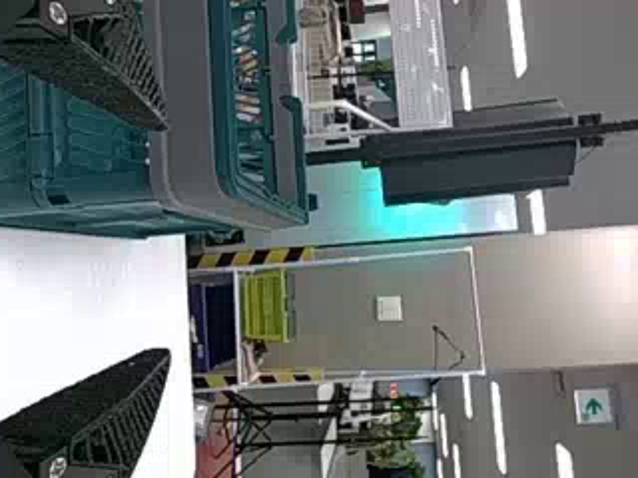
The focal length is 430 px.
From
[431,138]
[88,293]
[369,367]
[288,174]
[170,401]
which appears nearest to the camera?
[88,293]

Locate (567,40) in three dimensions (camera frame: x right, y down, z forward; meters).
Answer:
(1.939, -1.551, 3.252)

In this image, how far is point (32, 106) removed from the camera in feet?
1.031

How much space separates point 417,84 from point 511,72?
344.9 centimetres

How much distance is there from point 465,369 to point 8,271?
6.390 feet

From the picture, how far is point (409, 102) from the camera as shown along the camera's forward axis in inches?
62.59

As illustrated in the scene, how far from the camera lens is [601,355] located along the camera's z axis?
208.5cm

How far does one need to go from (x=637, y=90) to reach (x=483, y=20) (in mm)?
3277

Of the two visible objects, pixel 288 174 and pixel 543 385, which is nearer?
pixel 288 174

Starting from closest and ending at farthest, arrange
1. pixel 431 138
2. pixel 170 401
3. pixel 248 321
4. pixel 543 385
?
1. pixel 170 401
2. pixel 431 138
3. pixel 248 321
4. pixel 543 385

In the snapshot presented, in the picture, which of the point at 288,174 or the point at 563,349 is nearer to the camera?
the point at 288,174

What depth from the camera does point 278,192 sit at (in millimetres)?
591

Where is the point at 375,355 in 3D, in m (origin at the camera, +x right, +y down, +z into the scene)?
(0.297, 0.607, 2.243)

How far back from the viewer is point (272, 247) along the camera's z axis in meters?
2.397

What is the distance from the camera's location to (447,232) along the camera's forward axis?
89.80 inches

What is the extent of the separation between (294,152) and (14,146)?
329 millimetres

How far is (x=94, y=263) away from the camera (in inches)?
20.88

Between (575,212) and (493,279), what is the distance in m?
1.521

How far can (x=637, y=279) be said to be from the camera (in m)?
2.083

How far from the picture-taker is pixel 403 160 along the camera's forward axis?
5.179 feet

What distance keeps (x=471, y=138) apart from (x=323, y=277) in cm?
111.8

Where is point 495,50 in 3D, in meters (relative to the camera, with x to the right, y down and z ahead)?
(2.028, -2.165, 4.838)

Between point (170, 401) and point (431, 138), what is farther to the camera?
point (431, 138)
